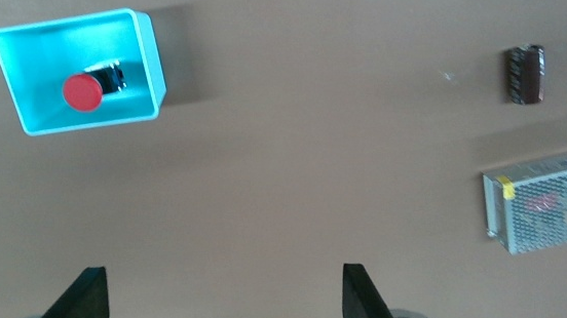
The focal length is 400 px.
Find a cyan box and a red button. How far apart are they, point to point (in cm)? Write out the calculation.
Cyan box: at (38, 53), depth ≈ 43.6 cm
Red button: at (81, 89), depth ≈ 38.3 cm
Difference in the image plane ≈ 8.3 cm
Depth difference = 43.6 - 38.3 = 5.3 cm
Total distance = √(difference in the image plane² + depth difference²) = √(8.3² + 5.3²) = 9.8 cm
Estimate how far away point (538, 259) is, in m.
0.527
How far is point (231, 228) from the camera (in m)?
0.520
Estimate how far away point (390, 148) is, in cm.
47.9
